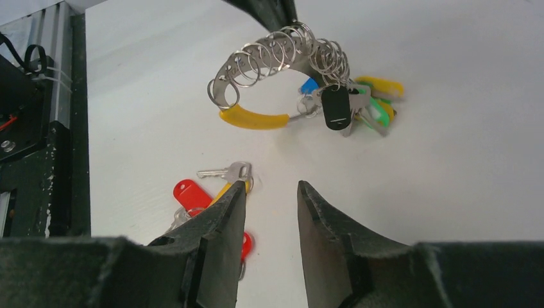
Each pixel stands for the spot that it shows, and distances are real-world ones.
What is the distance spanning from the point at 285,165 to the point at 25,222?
0.870 feet

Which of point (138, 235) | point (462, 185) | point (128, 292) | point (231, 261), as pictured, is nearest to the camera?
point (128, 292)

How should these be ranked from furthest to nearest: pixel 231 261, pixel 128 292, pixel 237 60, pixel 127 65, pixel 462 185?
pixel 127 65 → pixel 462 185 → pixel 237 60 → pixel 231 261 → pixel 128 292

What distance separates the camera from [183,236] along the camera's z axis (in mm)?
77

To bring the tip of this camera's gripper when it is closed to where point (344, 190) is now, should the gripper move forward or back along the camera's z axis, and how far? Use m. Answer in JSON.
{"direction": "forward", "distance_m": 0.082}

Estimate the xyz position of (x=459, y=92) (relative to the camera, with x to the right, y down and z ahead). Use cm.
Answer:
(17.8, -5.9, 26.2)

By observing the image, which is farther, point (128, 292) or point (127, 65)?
point (127, 65)

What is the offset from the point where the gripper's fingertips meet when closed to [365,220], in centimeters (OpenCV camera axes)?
(7.3, 3.4, 6.5)

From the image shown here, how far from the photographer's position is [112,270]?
3.1 centimetres

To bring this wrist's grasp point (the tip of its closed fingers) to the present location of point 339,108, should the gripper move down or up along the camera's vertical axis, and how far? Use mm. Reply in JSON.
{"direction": "up", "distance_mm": 55}

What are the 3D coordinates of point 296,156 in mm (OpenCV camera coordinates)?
(21, 2, 258)

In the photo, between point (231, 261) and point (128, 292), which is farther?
point (231, 261)

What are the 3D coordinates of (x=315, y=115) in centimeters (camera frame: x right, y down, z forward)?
(4.2, -3.9, 27.9)

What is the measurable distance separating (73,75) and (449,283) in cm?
54.6

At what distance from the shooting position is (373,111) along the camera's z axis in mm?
249

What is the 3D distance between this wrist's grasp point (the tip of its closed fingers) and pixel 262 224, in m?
0.09

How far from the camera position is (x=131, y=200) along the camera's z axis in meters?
0.27

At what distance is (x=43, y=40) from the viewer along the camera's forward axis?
0.48 m

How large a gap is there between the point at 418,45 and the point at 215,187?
0.27m

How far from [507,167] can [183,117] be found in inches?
12.16

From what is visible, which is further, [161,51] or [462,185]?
[161,51]

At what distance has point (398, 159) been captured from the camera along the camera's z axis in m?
0.24

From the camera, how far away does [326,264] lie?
2.74 inches

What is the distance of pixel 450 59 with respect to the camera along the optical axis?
287 mm

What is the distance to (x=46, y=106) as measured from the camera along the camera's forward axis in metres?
0.36

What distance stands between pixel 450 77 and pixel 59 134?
17.81 inches

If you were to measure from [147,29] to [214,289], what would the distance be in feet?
1.55
